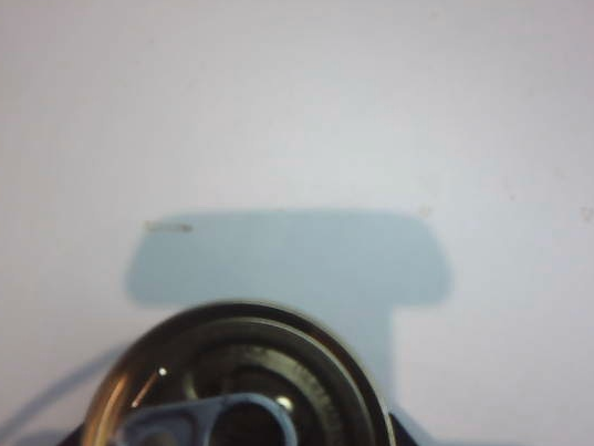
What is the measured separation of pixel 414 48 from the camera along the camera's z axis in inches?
5.83

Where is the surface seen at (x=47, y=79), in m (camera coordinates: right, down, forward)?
(-0.076, -0.044, 0.155)

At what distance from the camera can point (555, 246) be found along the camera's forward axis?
0.417ft

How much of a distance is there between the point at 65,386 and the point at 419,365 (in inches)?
3.48

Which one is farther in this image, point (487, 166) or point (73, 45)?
point (73, 45)

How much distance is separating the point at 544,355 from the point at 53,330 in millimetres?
123

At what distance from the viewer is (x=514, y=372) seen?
119mm

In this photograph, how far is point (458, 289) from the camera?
126mm

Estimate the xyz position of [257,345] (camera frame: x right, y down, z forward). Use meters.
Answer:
(-0.007, 0.022, 0.090)

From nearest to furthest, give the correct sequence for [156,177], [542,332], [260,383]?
[260,383]
[542,332]
[156,177]

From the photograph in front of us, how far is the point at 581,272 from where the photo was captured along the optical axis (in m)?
0.125

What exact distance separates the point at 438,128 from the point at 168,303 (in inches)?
3.41

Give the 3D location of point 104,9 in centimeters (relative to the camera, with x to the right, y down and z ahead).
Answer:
(-6.1, -6.8, 16.2)

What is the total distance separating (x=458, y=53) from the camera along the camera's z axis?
14.6cm

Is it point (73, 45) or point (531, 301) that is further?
point (73, 45)

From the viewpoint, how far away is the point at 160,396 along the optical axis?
8.9 cm

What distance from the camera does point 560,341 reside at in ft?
0.394

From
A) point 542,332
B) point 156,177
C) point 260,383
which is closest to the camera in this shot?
point 260,383

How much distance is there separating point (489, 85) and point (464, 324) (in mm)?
67

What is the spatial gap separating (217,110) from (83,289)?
0.062 metres

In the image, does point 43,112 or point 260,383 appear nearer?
point 260,383

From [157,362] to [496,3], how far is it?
13.6 centimetres

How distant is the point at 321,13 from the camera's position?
15.4cm
